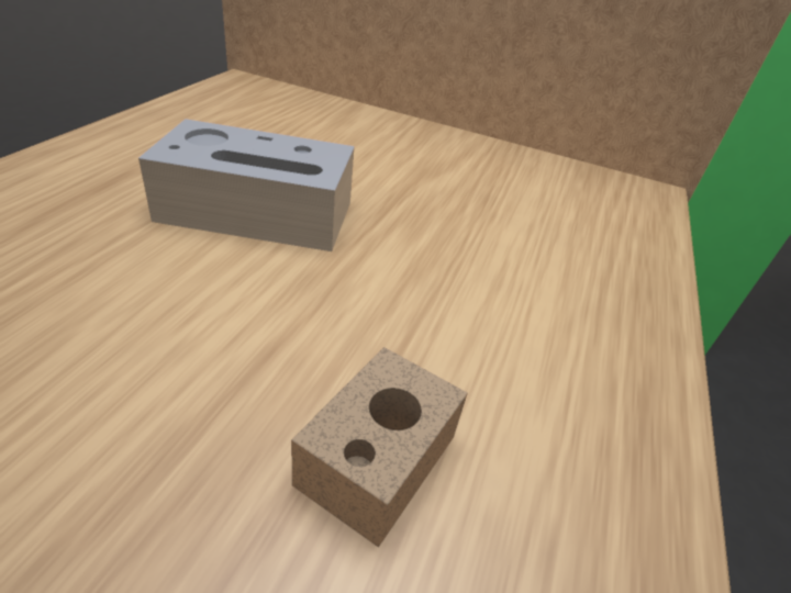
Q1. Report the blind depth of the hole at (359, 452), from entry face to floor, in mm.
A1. 17mm

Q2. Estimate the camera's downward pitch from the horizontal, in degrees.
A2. 39°

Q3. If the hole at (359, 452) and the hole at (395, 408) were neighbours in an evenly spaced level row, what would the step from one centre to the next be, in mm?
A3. 38mm

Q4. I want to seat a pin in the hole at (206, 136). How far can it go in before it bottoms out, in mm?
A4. 7mm

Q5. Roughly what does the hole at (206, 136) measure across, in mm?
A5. 42mm

